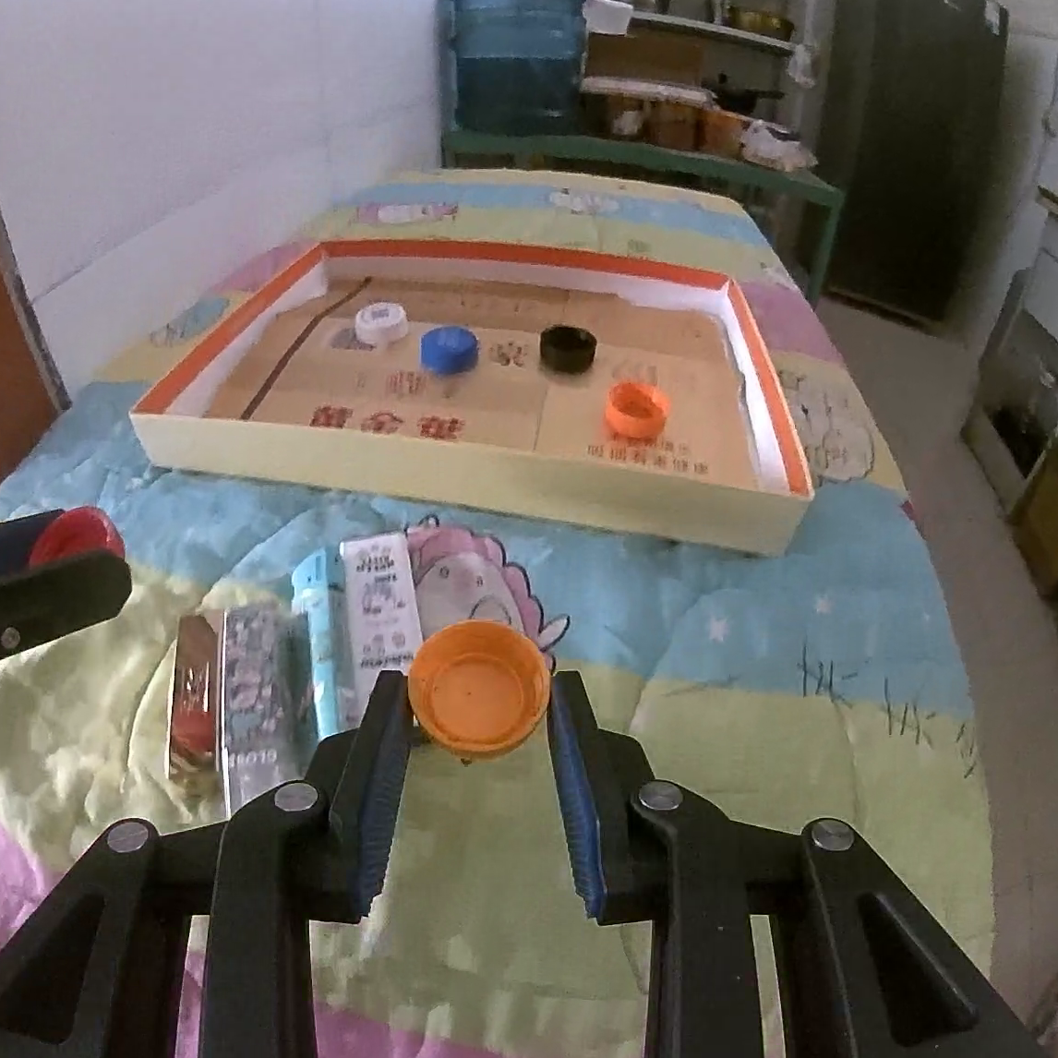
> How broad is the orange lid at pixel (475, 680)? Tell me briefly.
3.0cm
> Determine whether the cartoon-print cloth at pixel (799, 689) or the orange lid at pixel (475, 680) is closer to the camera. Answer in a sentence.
I'd say the orange lid.
